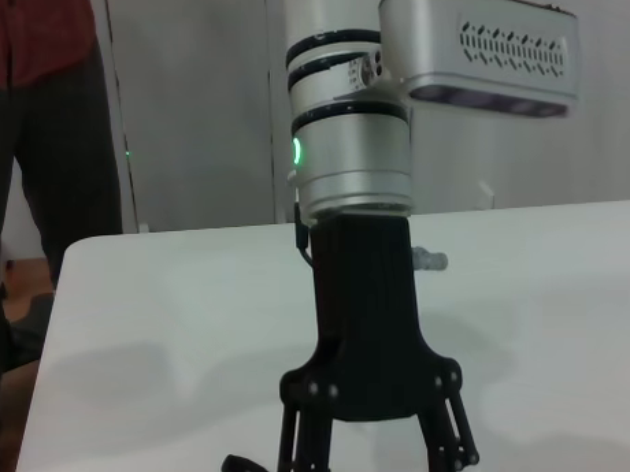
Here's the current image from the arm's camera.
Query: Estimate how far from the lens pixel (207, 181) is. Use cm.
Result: It's about 193.2 cm away.
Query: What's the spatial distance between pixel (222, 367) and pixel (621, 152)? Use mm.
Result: approx 829 mm
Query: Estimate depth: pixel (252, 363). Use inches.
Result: I'd estimate 21.8 in.
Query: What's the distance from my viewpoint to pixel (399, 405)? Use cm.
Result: About 36.6 cm from the camera.
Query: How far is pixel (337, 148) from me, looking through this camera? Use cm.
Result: About 37.2 cm from the camera.
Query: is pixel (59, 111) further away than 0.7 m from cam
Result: Yes
